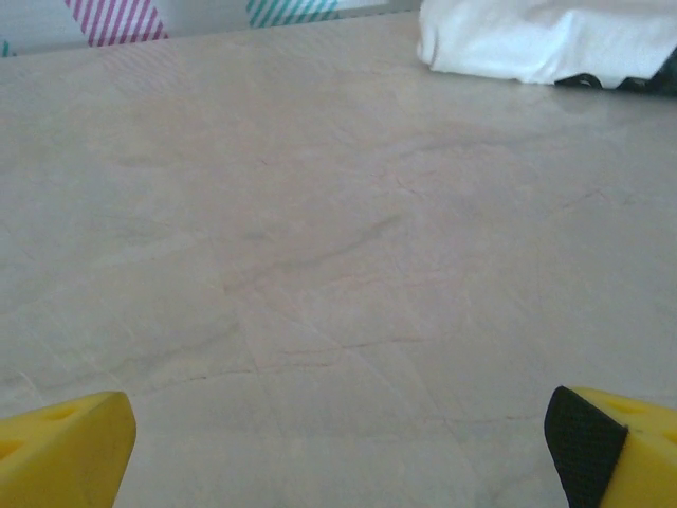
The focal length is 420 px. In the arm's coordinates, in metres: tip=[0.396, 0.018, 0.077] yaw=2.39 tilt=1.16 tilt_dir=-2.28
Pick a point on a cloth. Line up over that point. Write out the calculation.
Cloth: at (586, 42)
Where the gripper would land: (361, 478)
Offset right in the picture ≈ 0.144 m
Offset up in the picture ≈ 0.215 m
Picture right, in the arm's axes = (cos(yaw), sin(yaw)) = (cos(2.39), sin(2.39)) = (-0.731, 0.683)
Picture up, in the arm's axes = (-sin(yaw), cos(yaw)) = (-0.683, -0.731)
Move = offset right · picture right + offset up · picture up = 0.144 · (-0.731, 0.683) + 0.215 · (-0.683, -0.731) = (-0.252, -0.059) m
Goal = tip + move = (0.396, 0.018) + (-0.252, -0.059) = (0.144, -0.041) m
Length of the move = √((-0.252)² + (-0.059)²) = 0.259 m
Lined up before the move (within 0.02 m)? 0.259 ≥ 0.02, so no
